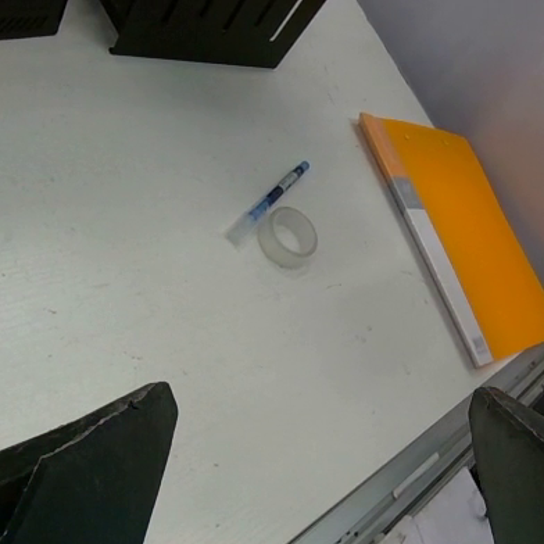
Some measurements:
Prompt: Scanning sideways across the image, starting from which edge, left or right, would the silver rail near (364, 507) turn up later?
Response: left

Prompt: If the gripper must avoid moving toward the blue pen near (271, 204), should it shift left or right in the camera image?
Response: right

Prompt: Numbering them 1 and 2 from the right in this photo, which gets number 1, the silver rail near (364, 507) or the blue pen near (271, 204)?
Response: the silver rail

